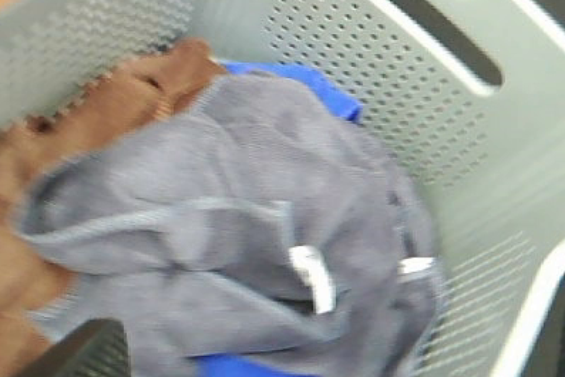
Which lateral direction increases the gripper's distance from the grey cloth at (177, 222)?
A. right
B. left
A
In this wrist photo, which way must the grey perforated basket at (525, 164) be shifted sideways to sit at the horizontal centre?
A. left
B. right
A
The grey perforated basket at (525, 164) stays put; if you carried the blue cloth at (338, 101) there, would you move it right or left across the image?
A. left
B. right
B
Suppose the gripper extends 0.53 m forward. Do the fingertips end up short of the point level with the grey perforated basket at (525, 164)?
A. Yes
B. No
B
